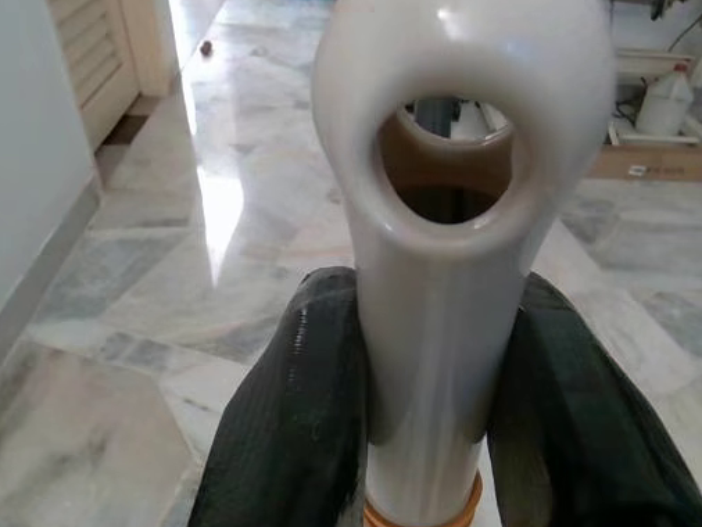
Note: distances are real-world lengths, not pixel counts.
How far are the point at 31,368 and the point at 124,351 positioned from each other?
0.528 ft

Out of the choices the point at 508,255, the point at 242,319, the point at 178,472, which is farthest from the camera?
the point at 242,319

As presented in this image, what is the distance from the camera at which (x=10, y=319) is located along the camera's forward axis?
43.61 inches

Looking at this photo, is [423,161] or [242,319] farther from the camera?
[242,319]

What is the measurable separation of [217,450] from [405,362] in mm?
25

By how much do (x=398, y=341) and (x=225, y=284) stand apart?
48.55 inches

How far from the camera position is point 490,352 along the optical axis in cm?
7.3

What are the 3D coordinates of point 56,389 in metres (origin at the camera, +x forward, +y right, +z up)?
(1.041, -0.525, -0.224)

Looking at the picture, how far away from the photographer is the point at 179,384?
3.449ft

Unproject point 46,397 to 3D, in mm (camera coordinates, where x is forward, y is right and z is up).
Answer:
(1024, -534, -235)

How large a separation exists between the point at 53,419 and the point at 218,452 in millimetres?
1074

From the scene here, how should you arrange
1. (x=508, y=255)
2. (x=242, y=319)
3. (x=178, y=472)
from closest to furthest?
(x=508, y=255)
(x=178, y=472)
(x=242, y=319)

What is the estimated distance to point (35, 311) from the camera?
119.3 cm

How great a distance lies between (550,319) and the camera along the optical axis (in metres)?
0.078

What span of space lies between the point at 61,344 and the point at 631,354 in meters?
1.127

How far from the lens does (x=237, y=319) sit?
3.885 ft

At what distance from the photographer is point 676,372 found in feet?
3.568

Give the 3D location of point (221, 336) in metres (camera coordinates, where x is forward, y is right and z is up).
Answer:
(1.148, -0.257, -0.145)

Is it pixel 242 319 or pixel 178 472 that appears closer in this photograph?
pixel 178 472

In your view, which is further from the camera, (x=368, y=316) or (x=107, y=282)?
(x=107, y=282)

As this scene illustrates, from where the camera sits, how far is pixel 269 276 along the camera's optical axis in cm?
129.5

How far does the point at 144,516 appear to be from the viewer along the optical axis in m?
0.870

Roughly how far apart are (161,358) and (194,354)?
0.061 m
